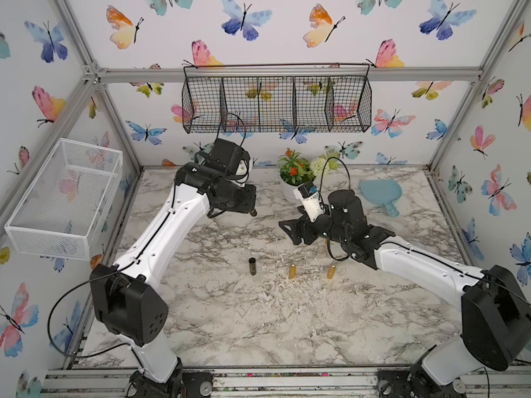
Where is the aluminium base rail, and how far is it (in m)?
(63, 388), 0.763 m
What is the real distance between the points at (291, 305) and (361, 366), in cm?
23.1
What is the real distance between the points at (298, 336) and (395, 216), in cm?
51.3
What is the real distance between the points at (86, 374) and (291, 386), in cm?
51.4
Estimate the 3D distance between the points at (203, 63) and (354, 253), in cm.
71.2
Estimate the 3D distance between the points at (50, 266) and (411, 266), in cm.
86.8
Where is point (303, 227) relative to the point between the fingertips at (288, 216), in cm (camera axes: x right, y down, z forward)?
3.0, 1.9, -10.3
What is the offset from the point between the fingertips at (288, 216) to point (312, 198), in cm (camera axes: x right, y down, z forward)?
5.1, -5.0, -11.0
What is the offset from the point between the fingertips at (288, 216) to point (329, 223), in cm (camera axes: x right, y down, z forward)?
8.9, 0.9, -11.6
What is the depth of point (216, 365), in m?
0.797
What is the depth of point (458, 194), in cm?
112.1
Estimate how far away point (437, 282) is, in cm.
51.1
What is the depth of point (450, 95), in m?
1.027
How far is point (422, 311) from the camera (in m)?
0.878
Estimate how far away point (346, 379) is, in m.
0.776
